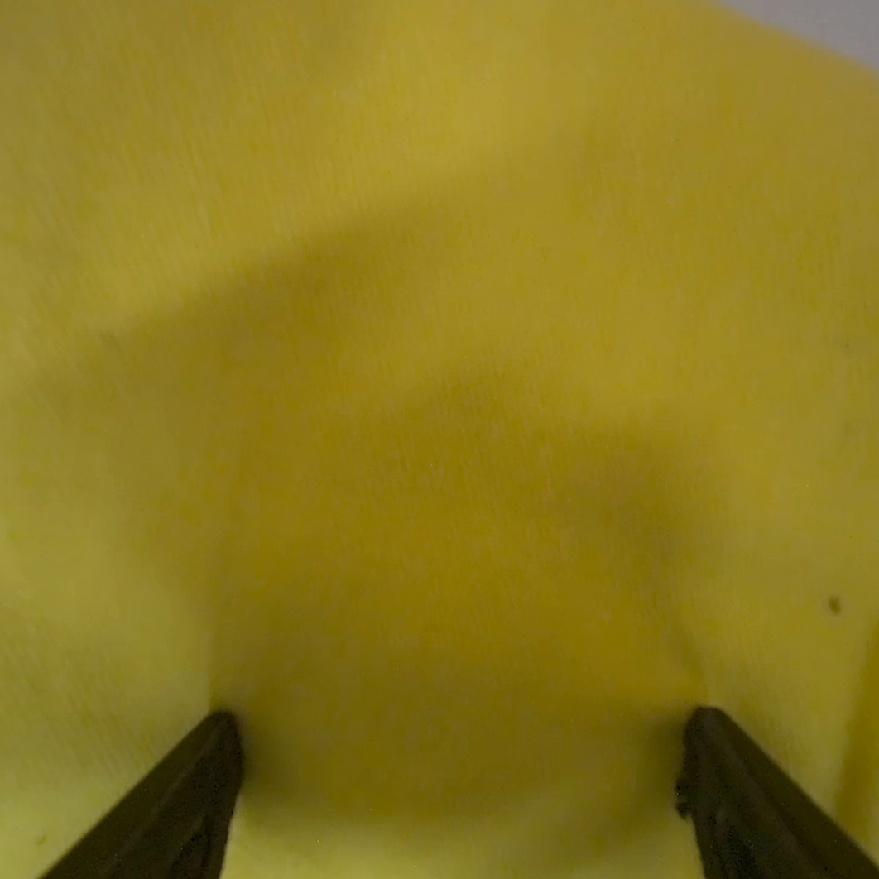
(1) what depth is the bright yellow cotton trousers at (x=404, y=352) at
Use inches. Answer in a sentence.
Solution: The depth of the bright yellow cotton trousers is 3.7 inches.
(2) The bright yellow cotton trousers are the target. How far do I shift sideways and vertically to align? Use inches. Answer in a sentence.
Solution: The sideways and vertical offset from the gripper's axis to the bright yellow cotton trousers is 0.4 inches to the left and 2.3 inches up.
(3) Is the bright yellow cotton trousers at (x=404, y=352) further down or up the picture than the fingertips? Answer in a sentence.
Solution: The bright yellow cotton trousers at (x=404, y=352) is further up in the picture.
